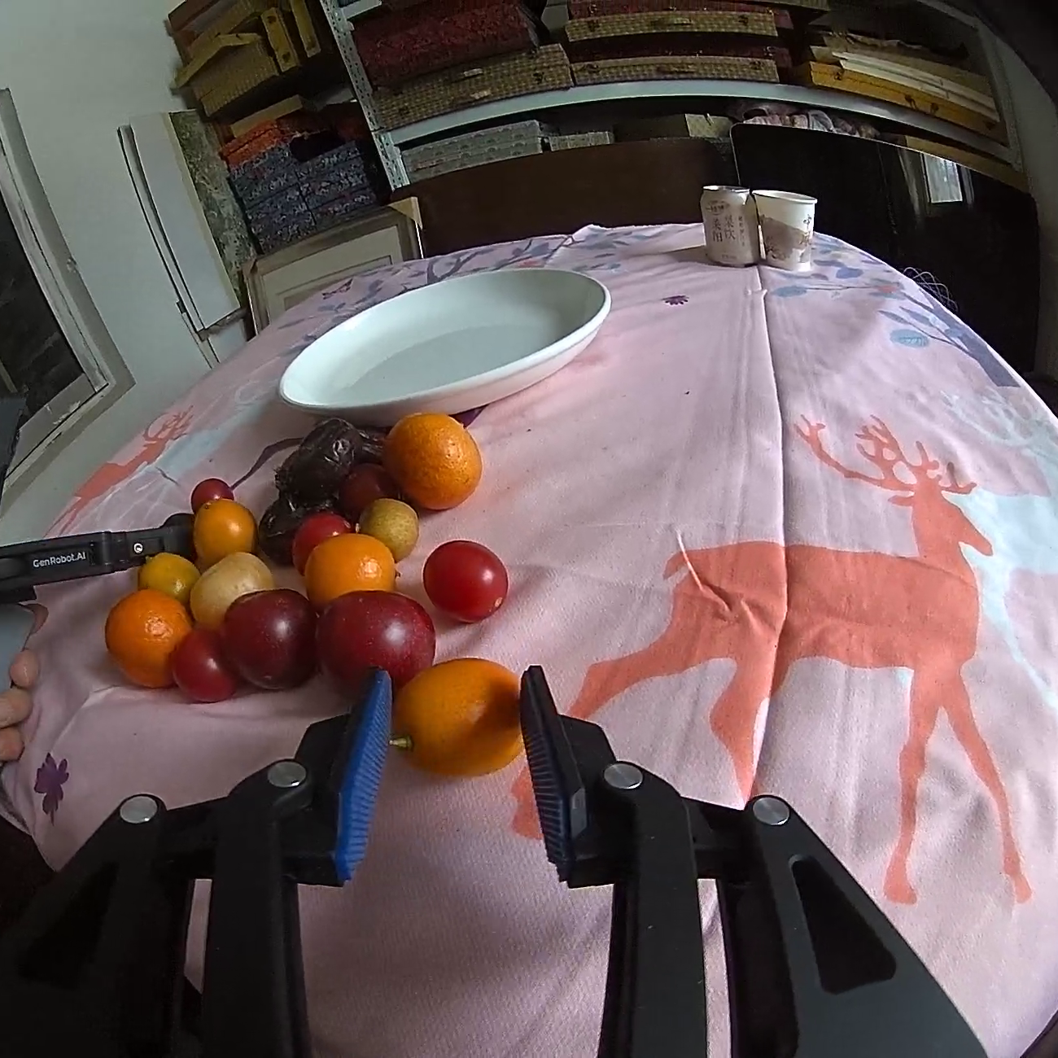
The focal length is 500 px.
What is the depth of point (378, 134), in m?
1.024
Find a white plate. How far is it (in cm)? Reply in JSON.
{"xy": [460, 343], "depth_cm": 38.1}
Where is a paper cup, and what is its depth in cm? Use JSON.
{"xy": [785, 215], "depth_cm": 33.5}
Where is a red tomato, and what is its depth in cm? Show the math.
Position in the image: (464, 578)
Endpoints: (427, 559), (503, 600)
Apparent size = √((503 - 427)² + (600 - 559)²) = 86 px
Real size ≈ 3.1 cm
Distance = focal length × real size / apparent size = 500 × 3.1 / 86 = 18.0 cm
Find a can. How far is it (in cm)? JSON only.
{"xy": [731, 233], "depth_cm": 38.9}
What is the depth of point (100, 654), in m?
0.228
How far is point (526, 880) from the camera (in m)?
0.105
